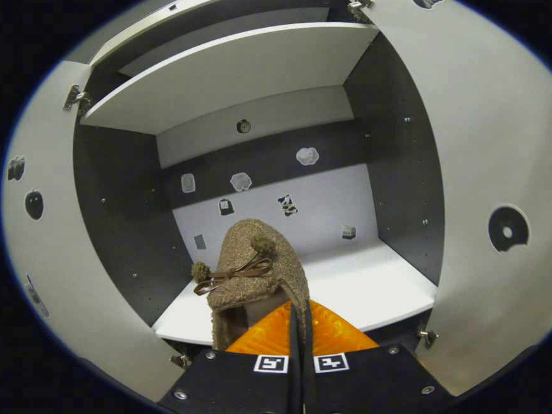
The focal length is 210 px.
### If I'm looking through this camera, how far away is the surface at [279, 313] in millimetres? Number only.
117

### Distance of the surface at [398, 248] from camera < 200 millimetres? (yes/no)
no

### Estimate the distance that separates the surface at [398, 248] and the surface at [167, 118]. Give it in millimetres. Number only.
632

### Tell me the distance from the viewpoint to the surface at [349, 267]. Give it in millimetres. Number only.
401

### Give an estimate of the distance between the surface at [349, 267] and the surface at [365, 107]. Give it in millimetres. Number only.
392

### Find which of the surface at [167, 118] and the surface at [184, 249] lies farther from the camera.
surface at [184, 249]

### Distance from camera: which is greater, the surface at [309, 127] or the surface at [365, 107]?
surface at [309, 127]

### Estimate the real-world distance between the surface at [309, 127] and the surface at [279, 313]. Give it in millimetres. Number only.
445

